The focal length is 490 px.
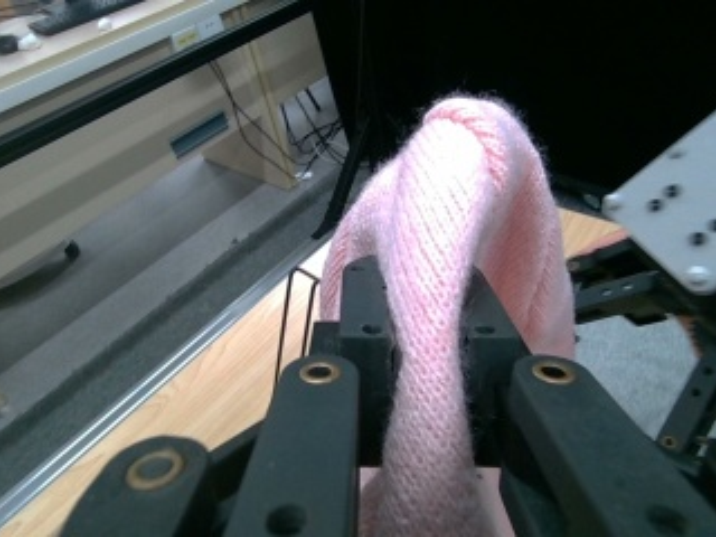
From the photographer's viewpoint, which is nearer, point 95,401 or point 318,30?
point 95,401

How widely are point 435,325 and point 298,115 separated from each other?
233.8 cm

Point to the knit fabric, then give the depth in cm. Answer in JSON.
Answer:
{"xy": [455, 336], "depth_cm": 8.6}

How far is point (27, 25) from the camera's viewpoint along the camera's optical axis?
131.7cm

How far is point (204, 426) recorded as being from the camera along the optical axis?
1.651 feet

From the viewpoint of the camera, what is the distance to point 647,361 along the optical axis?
469mm

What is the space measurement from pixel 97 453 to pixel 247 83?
136.8cm

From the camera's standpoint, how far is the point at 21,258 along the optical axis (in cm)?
125.3

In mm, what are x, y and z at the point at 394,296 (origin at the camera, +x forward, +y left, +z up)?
(90, -7, -5)

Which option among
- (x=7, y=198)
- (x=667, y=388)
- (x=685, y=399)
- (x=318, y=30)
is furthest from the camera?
(x=318, y=30)

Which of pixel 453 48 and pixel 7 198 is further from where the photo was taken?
pixel 453 48

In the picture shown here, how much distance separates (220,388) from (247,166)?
1563 mm

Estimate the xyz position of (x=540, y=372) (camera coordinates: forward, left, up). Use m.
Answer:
(0.073, -0.027, -0.016)

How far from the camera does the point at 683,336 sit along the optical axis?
48.1 cm

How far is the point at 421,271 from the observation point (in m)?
0.089

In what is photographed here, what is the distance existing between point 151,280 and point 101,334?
0.232 meters

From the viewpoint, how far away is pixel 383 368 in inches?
3.23

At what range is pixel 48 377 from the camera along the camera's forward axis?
138.0 centimetres
